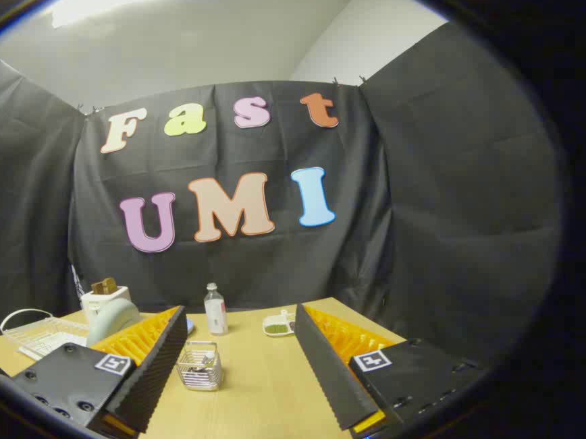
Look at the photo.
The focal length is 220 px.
Of the spot at [422, 159] and the spot at [98, 353], the camera is farther from the spot at [422, 159].
From the camera, the spot at [363, 83] is more distant than the spot at [360, 364] by 107.1 cm.
The photo places the spot at [143, 116] at a depth of 92.0 cm.
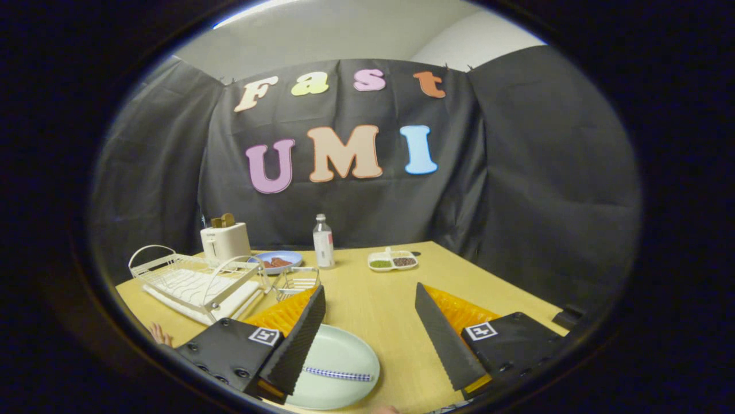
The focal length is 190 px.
Of the spot at [523, 231] and the spot at [434, 127], the camera is farther from the spot at [434, 127].
From the camera, the spot at [436, 188] is more distant than the spot at [415, 334] by 62.7 cm.
The photo places the spot at [488, 184] at a depth of 86.2 cm.
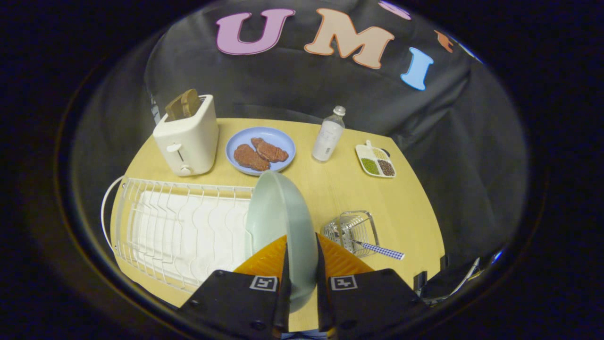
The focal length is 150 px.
Of the spot at [228, 195] and the spot at [371, 168], the camera is farther from the spot at [371, 168].
The photo places the spot at [222, 138] at a depth of 44.0 cm.
